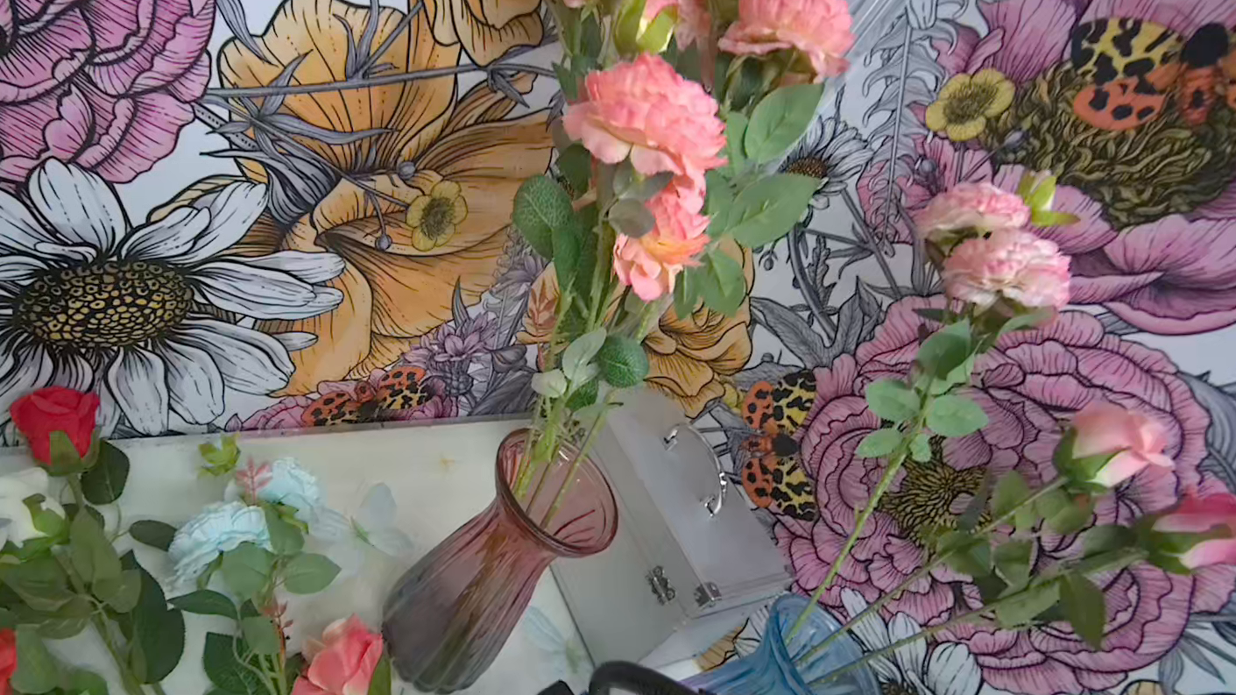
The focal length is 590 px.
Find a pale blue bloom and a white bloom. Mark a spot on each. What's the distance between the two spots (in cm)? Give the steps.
Pale blue bloom: pixel (228, 525), depth ≈ 43.3 cm
White bloom: pixel (0, 496), depth ≈ 38.2 cm
Offset in the image plane ≈ 12.5 cm
Depth offset = 43.3 - 38.2 = 5.1 cm
Total distance = √(offset in the image plane² + depth offset²) = √(12.5² + 5.1²) = 13.5 cm
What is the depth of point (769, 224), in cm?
36.9
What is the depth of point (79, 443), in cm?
43.8
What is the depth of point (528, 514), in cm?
40.9
